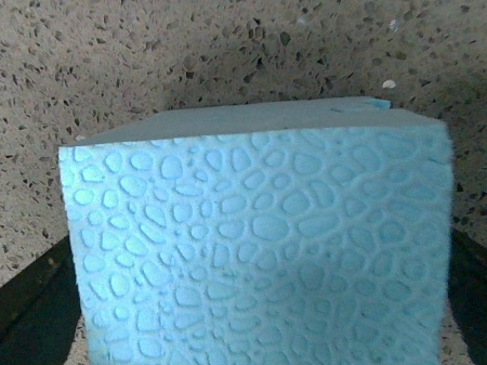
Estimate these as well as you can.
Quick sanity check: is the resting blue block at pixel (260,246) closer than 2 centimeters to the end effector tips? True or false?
false
